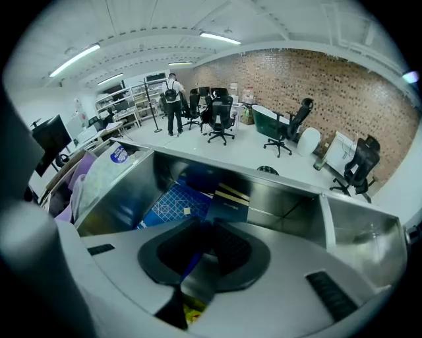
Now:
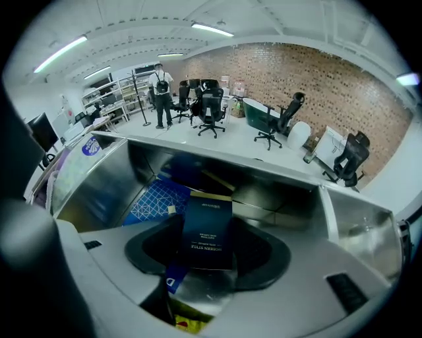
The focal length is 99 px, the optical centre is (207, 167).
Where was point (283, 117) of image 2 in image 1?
[293, 123]
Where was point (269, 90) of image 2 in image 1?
[278, 97]
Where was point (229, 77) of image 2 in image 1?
[238, 84]
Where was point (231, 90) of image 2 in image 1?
[240, 98]
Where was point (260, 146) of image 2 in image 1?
[269, 153]
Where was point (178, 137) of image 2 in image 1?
[188, 144]
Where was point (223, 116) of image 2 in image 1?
[232, 123]
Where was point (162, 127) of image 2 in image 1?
[173, 133]
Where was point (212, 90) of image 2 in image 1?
[222, 98]
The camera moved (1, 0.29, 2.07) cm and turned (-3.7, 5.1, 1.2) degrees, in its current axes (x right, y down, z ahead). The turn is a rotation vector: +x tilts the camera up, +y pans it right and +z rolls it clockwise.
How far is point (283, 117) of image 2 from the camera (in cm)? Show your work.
Same point in image 1: (293, 123)
Lens distortion: too large to triangulate
Depth ≈ 140.2 cm
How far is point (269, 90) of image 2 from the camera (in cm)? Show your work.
Same point in image 1: (278, 97)
Lens distortion: too large to triangulate
Depth ≈ 211.2 cm
